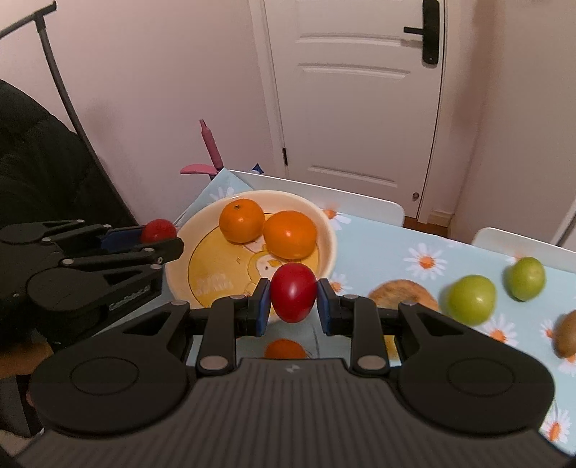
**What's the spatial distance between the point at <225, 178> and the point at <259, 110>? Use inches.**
38.4 inches.

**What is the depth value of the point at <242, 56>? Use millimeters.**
1009 millimeters.

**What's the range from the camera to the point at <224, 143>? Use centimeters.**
108.4 centimeters.

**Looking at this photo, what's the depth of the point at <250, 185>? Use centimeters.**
41.0 centimeters.

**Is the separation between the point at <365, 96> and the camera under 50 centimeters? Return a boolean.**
False

